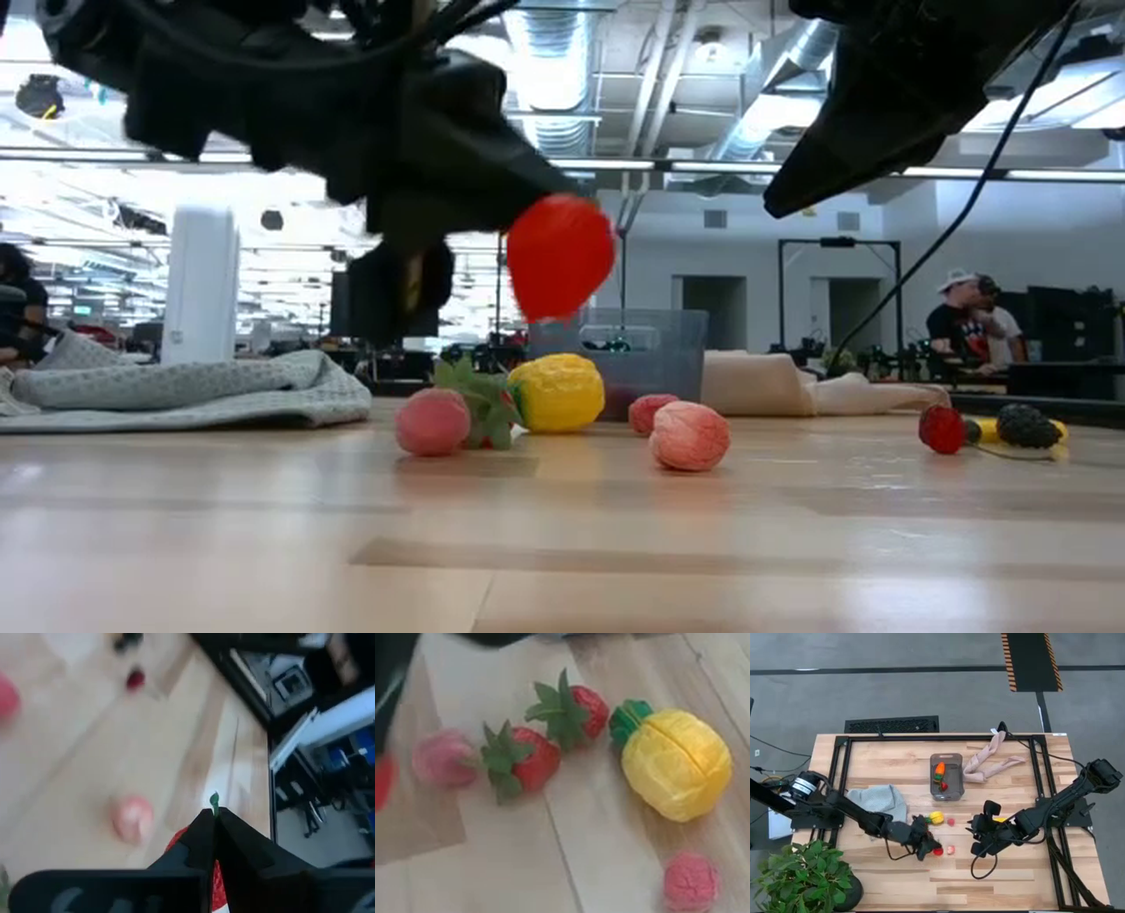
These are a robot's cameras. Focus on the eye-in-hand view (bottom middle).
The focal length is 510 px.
(1) Where along the depth axis is the yellow lemon @ (x=676, y=763), counting from the camera? Use inches.
Solution: 9.1 in
(2) With the gripper opened to 3 in, will the yellow lemon @ (x=676, y=763) fit between the fingers?
Solution: Yes
